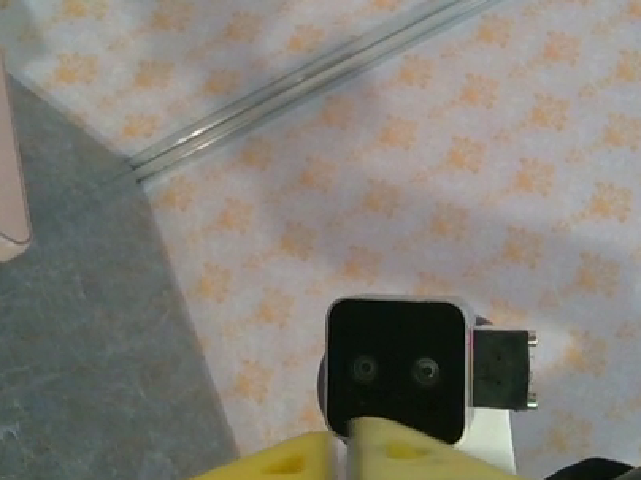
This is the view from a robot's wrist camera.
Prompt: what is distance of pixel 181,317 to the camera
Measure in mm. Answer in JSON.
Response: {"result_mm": 755}

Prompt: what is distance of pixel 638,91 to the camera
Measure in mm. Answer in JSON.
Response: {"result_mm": 765}

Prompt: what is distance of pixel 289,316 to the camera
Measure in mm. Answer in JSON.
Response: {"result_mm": 795}

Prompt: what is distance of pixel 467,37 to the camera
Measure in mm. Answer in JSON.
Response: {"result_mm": 842}

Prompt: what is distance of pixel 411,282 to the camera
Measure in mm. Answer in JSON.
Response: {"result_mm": 768}

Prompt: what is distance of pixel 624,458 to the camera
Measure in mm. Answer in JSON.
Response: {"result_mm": 660}

